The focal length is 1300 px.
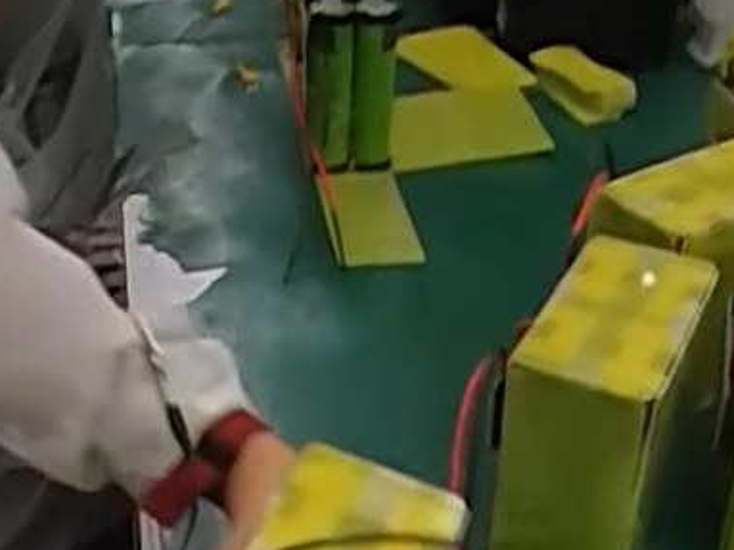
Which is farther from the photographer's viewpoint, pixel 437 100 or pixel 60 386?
pixel 437 100

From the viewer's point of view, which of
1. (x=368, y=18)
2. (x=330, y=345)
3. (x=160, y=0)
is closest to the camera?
(x=330, y=345)

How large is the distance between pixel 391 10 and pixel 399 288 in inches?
8.76

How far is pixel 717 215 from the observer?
774 mm

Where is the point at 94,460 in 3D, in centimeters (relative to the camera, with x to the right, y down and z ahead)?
(-13.5, 9.2, 63.9)

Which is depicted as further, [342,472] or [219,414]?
[219,414]

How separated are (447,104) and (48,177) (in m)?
0.629

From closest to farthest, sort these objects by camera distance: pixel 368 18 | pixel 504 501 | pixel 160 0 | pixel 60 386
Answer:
pixel 60 386
pixel 504 501
pixel 368 18
pixel 160 0

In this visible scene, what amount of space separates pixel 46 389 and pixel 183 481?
3.11 inches

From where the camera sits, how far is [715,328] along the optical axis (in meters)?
0.752

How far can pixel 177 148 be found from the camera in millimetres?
1068

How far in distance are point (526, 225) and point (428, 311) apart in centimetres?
10.9

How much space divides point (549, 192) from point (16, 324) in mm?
547

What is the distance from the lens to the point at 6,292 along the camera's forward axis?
0.624 m

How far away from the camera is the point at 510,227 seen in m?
1.044

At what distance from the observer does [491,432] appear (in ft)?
2.144

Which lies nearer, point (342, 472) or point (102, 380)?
point (342, 472)

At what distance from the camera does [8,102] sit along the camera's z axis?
175.4cm

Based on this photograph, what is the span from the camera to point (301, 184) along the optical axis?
1.008 meters

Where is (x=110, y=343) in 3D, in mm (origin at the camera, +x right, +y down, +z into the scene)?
(-120, 32, 605)

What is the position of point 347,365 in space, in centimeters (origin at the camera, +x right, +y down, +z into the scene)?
(-1.5, 6.9, 98.5)

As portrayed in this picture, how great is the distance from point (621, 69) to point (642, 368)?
653 mm

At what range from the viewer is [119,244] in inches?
37.37
